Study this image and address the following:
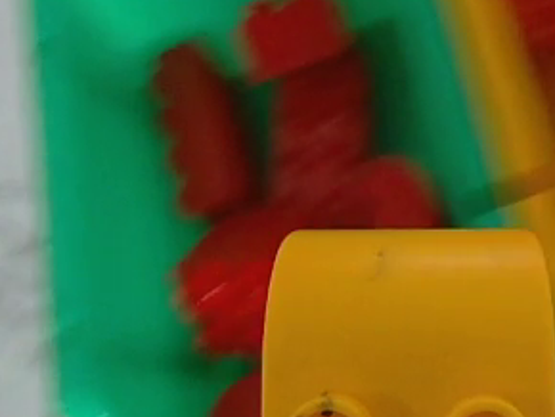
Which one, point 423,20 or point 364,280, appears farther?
point 423,20

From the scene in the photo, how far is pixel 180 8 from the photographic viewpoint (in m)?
0.26

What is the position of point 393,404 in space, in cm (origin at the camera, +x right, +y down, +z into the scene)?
(1.2, 2.1, 7.8)

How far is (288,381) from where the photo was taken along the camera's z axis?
0.269ft

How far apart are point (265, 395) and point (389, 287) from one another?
0.058ft

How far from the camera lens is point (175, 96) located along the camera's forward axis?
0.882ft

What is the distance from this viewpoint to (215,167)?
25.4 centimetres

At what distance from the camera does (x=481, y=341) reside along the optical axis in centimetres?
7.8

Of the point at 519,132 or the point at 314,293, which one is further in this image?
the point at 519,132

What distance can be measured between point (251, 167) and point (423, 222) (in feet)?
0.23

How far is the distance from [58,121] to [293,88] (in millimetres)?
76

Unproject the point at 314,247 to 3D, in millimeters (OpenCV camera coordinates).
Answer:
(5, 5, 89)

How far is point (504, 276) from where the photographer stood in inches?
3.13

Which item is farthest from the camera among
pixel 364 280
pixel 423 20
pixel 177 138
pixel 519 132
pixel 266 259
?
pixel 177 138

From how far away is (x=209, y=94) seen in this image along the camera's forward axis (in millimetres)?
266

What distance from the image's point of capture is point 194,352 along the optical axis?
0.23 metres

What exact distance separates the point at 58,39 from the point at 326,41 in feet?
0.26

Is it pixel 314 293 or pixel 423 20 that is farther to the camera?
pixel 423 20

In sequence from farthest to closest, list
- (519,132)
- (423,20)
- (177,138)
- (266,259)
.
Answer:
1. (177,138)
2. (266,259)
3. (423,20)
4. (519,132)

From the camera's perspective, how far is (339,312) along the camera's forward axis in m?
0.08

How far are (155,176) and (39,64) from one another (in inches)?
1.91

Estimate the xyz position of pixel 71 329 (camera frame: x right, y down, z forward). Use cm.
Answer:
(-5.1, 3.1, 20.0)

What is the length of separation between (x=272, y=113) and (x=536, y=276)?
204 millimetres
